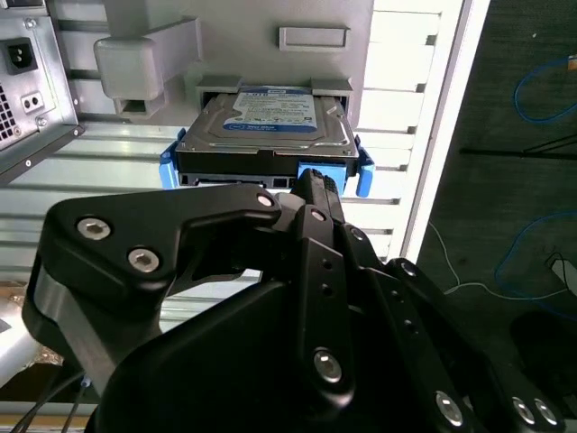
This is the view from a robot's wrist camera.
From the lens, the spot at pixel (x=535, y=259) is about 145.6 cm away.
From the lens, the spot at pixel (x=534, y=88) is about 110.8 cm away.
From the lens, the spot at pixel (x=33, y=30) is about 28.8 cm away.
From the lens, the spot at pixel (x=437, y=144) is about 34.8 cm away.
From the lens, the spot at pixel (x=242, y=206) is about 10.5 cm away.
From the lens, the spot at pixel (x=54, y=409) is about 56.9 cm away.
